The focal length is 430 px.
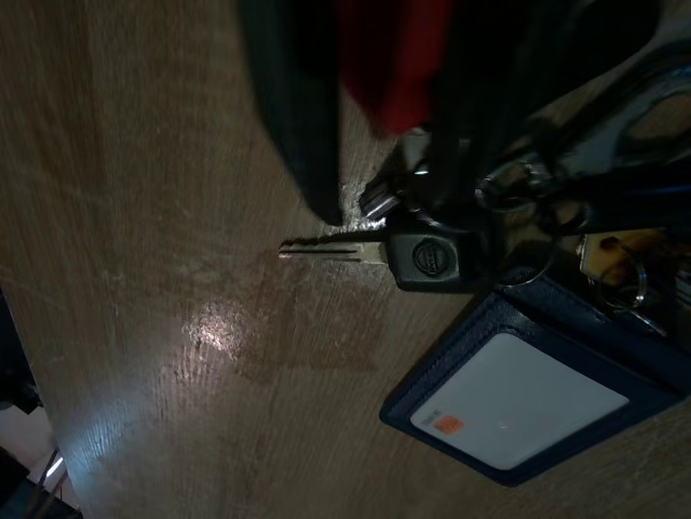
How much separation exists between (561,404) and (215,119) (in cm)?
14.8

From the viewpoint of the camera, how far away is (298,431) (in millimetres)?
221

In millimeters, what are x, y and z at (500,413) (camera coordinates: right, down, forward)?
(57, 54, 158)

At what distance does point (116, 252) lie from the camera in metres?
0.181

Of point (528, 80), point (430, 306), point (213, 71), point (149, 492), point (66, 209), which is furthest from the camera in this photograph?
point (149, 492)

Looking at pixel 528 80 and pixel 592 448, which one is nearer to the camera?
pixel 528 80

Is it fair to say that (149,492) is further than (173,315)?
Yes

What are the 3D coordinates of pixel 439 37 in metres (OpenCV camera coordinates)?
(0.019, -0.046, 0.084)

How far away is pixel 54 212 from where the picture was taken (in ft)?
0.590

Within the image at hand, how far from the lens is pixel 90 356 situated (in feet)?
0.797

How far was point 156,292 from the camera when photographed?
18.8 centimetres

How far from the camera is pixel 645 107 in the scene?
9.8 centimetres

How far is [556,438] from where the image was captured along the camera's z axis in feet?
0.513

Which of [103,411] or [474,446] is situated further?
[103,411]

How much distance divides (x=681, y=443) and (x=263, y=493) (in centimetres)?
23.0

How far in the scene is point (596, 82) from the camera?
10.1 cm

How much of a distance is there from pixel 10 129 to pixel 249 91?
0.345 ft

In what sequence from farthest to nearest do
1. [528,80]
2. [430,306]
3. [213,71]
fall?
1. [430,306]
2. [213,71]
3. [528,80]

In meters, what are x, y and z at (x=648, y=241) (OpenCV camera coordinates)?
(0.079, -0.007, 0.110)

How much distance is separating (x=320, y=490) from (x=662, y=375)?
7.64 inches

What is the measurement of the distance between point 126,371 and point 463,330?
7.58 inches

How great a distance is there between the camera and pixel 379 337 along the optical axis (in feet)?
0.544

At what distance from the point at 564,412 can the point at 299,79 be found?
0.140 m
